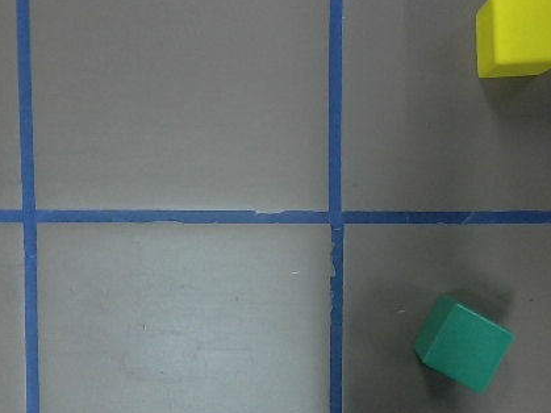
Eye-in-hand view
- Zoomed in at the top of this image and scrolling down, which of the yellow block at (x=522, y=33) or the green block at (x=460, y=343) comes into view first?
- The yellow block
- If this image were a map with north pointing down, which of the yellow block at (x=522, y=33) or the green block at (x=460, y=343) would lie further north?
- The green block
- If you counted objects on each side of the photo's vertical midline, which side's count, left or right, would include the yellow block at (x=522, y=33)?
- Right
